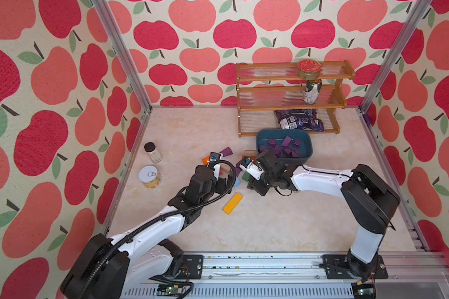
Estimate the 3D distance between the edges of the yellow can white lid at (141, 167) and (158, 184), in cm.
10.0
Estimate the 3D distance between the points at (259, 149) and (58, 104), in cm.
73.5
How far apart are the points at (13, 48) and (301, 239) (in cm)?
99.7
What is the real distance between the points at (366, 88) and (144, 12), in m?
1.108
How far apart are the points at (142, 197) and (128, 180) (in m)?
0.112
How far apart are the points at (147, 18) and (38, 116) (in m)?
0.541
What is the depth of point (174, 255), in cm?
64.6
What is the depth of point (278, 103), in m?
1.247
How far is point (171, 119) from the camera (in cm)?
118.2
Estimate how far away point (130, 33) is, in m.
0.953
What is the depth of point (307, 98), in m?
1.005
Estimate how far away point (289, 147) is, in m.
1.060
